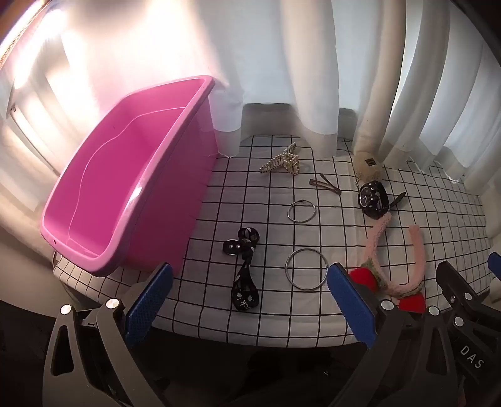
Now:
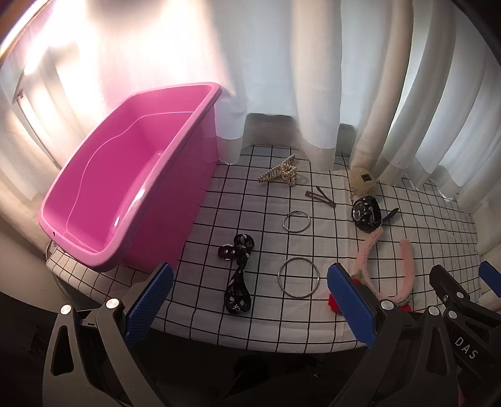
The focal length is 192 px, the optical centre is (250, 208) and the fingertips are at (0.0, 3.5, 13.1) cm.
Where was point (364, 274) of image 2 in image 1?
[374, 262]
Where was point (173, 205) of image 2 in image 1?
[172, 202]
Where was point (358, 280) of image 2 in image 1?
[368, 269]
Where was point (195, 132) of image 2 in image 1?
[189, 126]
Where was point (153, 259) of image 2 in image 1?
[156, 259]
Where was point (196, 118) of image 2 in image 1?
[189, 112]
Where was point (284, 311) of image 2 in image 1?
[294, 305]
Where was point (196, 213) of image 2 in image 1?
[198, 209]
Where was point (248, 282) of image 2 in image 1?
[255, 277]
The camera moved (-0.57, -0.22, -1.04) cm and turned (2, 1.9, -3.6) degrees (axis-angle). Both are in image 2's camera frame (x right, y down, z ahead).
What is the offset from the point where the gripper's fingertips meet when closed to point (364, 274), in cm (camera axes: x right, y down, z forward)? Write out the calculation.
In image 1: (374, 262)
Lens distortion: too large to triangulate
Depth ~ 27.0 cm
Right of the camera ~ 19.4 cm
Down from the camera ~ 11.1 cm
Offset = (right, down, depth) - fingertips = (19.4, 11.1, 27.0) - (0.0, 3.5, 13.1) = (19.4, 7.6, 13.9) cm
Is that point where the fingertips would close? no
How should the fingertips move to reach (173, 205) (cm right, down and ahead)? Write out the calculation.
In image 1: (172, 202)
Lens distortion: small
Without the rotation = (172, 202) rotated by (-2, -1.9, 3.6) degrees = (165, 204)
Parallax in x = 165 - 173 = -8 px, too small to triangulate
Depth ~ 26.4 cm
Right of the camera ~ -11.2 cm
Down from the camera ~ -0.5 cm
Offset = (right, down, depth) - fingertips = (-11.2, -0.5, 26.4) - (0.0, 3.5, 13.1) = (-11.2, -4.0, 13.3) cm
Is that point where the fingertips would close? no
